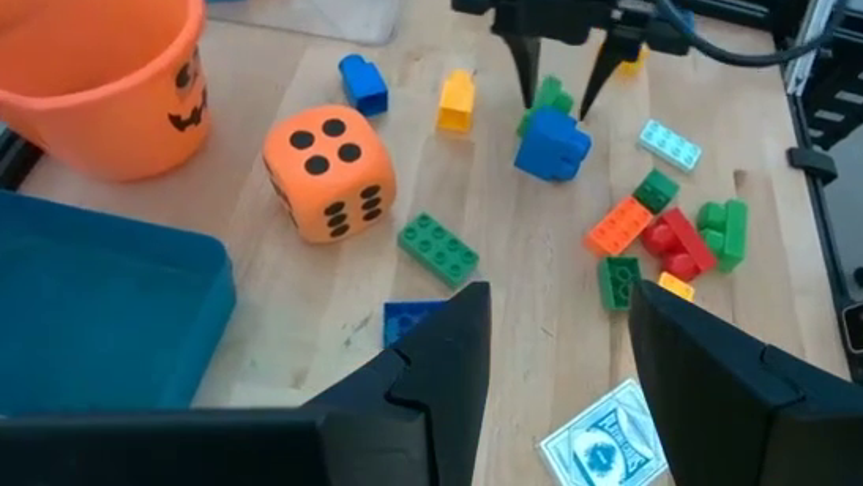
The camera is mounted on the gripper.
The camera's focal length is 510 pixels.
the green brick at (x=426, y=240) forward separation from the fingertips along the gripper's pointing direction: 0.290 m.
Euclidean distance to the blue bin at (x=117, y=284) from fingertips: 0.403 m.
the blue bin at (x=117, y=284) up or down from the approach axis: Down.
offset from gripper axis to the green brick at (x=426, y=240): Left 0.079 m and down 0.113 m.
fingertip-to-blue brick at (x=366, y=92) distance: 0.406 m.
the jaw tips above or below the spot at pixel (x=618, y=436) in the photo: Above.
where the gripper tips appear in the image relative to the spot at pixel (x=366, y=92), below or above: Below.
